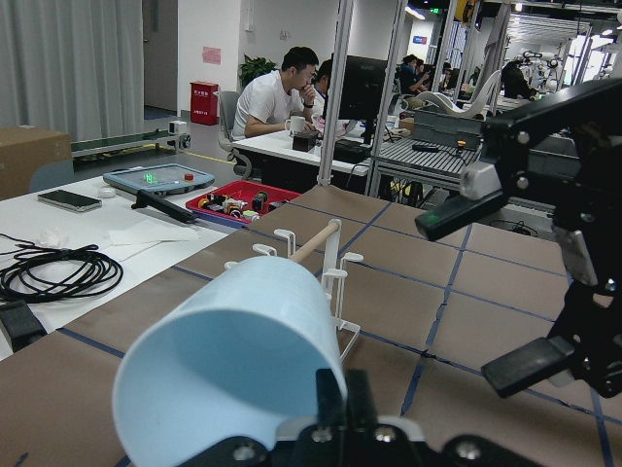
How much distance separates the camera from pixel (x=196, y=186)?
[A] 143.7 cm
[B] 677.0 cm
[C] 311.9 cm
A
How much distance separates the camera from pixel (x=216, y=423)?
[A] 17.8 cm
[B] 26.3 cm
A
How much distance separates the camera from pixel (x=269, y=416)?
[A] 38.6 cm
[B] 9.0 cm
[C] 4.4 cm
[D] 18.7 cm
D
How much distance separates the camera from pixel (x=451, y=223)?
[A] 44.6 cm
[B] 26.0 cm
B
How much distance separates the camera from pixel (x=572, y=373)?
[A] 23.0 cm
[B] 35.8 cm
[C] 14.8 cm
A
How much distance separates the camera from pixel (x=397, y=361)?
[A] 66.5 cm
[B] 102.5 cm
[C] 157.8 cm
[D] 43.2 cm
A
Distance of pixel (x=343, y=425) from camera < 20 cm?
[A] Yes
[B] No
A
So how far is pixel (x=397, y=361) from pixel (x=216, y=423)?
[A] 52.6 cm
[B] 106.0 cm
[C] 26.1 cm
A
